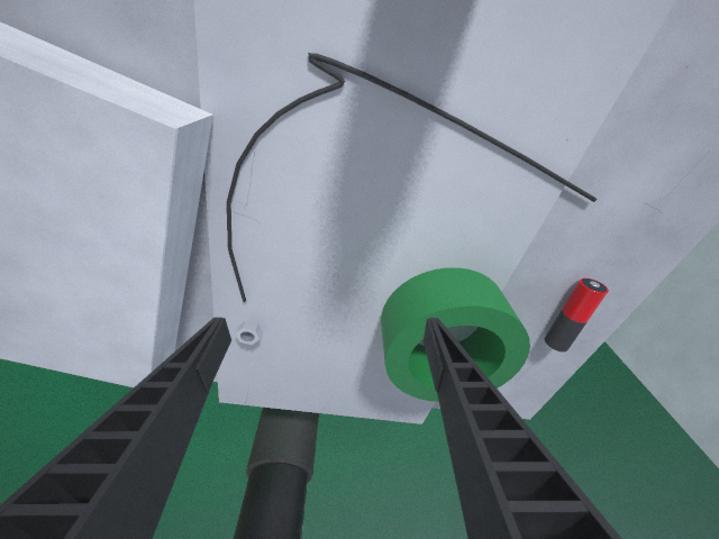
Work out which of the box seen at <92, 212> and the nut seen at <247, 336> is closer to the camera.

box

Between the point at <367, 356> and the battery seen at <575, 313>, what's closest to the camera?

battery seen at <575, 313>

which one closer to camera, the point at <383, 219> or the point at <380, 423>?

point at <383, 219>

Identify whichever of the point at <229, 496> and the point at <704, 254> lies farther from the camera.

point at <229, 496>

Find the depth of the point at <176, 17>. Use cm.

16.3

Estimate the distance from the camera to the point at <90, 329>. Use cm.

22.3

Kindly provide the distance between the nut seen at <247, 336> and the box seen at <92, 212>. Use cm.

15.5

